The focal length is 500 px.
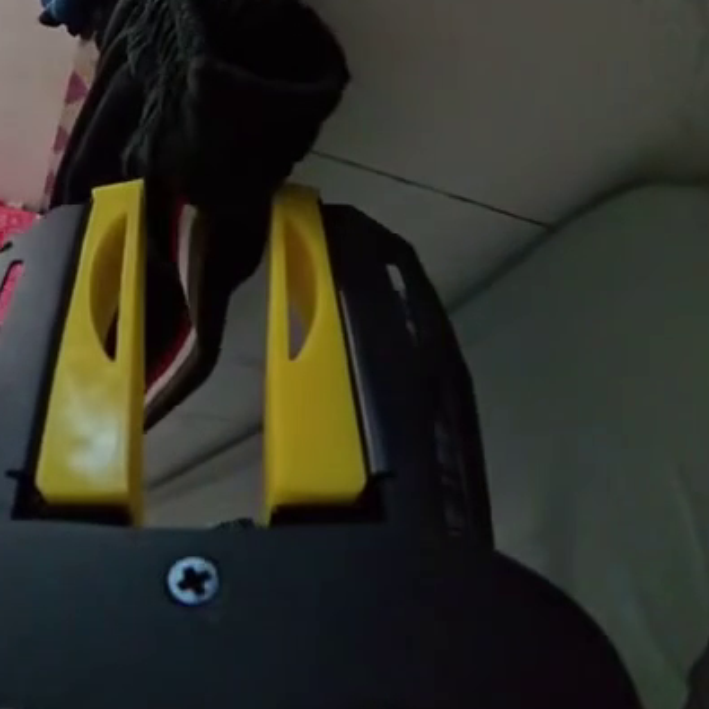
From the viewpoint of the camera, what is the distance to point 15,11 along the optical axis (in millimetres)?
1597

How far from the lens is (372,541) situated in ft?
0.197

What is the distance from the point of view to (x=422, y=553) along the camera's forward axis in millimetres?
61

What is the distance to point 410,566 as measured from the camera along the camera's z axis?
0.194ft

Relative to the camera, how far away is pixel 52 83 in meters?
1.987

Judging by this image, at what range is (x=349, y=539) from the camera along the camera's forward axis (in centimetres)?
6.0
